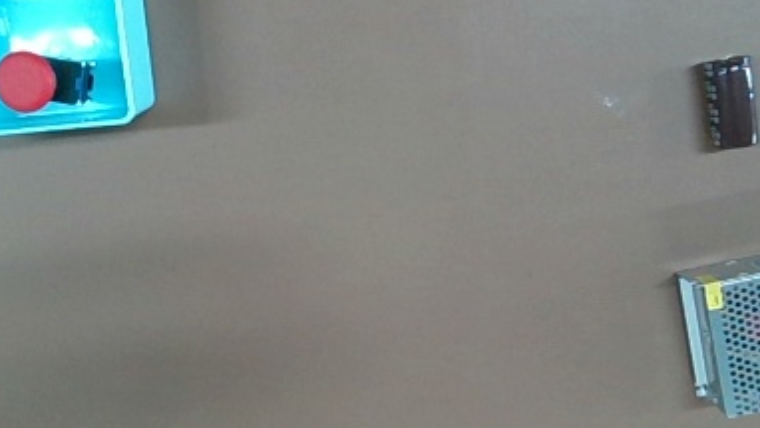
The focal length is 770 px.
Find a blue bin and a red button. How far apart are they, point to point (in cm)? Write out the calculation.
Blue bin: at (72, 6), depth ≈ 55.1 cm
Red button: at (24, 80), depth ≈ 47.8 cm
Difference across the image ≈ 6.2 cm
Depth difference = 55.1 - 47.8 = 7.3 cm
Distance = √(difference across the image² + depth difference²) = √(6.2² + 7.3²) = 9.6 cm
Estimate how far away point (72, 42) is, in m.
0.56
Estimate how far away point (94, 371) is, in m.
0.58
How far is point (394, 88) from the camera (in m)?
0.55
